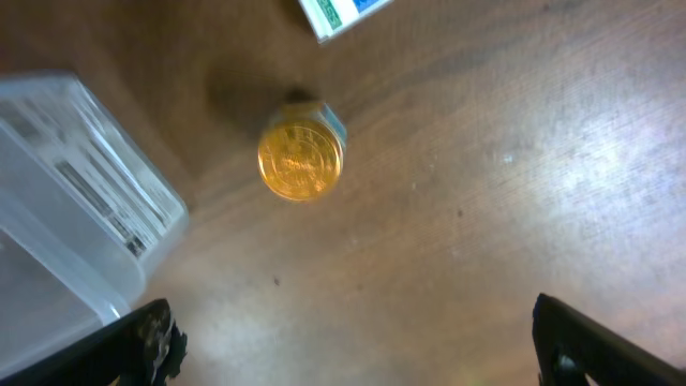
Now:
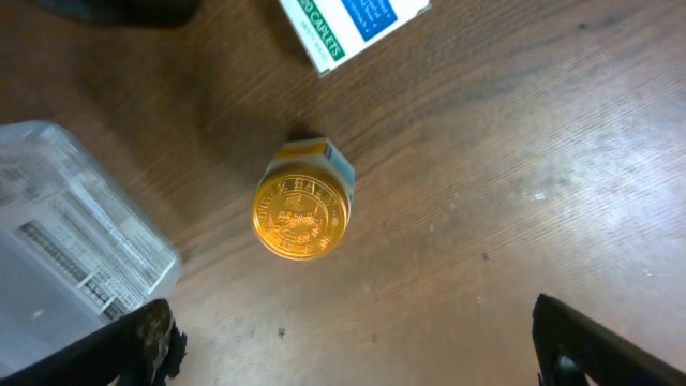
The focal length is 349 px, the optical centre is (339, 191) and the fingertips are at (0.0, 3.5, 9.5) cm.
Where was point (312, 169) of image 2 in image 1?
[310, 122]
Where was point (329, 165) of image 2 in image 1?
[325, 121]
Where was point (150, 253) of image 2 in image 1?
[163, 200]
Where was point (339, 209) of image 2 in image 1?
[333, 158]
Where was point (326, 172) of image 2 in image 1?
[322, 126]
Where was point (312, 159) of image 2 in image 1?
[310, 115]
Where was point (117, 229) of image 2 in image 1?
[133, 178]
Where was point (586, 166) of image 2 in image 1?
[548, 133]
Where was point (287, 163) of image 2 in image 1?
[288, 118]
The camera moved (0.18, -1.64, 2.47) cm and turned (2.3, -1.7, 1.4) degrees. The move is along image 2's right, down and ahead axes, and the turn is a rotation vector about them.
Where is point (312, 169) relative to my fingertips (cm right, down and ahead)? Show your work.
In image 1: (310, 122)
Lens distortion: small
With the camera's turn undone = (310, 122) rotated by (-2.3, 1.7, -1.4) degrees = (319, 137)
Disparity in y = 137 − 169 = -32 px
Pixels from centre = 137 − 191 = -54 px
Depth = (focal length × move down − pixels from centre × move ahead) / disparity = (349 × (-1.64) − (-54) × 2.47) / (-32) = (-572.36 − (-133.38)) / (-32) = -438.98 / (-32) = 13.7 cm
Right of the camera = (x − centre x) × depth / focal length = (312 − 339) × 13.7 / 349 = -1.1 cm
Down from the camera = (y − centre y) × depth / focal length = (169 − 191) × 13.7 / 349 = -0.9 cm
Offset = (right, down, depth) − fingertips = (-1.1, -0.9, 13.7) − (0.0, 3.5, 9.5) = (-1.1, -4.4, 4.2) cm
Would the fingertips close on that exact spot? no
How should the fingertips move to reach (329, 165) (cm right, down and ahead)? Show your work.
In image 1: (325, 121)
Lens distortion: small
With the camera's turn undone = (325, 121) rotated by (-2.3, 1.7, -1.4) degrees = (334, 136)
Disparity in y = 136 − 165 = -29 px
Pixels from centre = 136 − 191 = -55 px
Depth = (focal length × move down − pixels from centre × move ahead) / disparity = (349 × (-1.64) − (-55) × 2.47) / (-29) = (-572.36 − (-135.85)) / (-29) = -436.51 / (-29) = 15.1 cm
Right of the camera = (x − centre x) × depth / focal length = (329 − 339) × 15.1 / 349 = -0.4 cm
Down from the camera = (y − centre y) × depth / focal length = (165 − 191) × 15.1 / 349 = -1.1 cm
Offset = (right, down, depth) − fingertips = (-0.4, -1.1, 15.1) − (0.0, 3.5, 9.5) = (-0.4, -4.6, 5.6) cm
Would the fingertips close on that exact spot? no
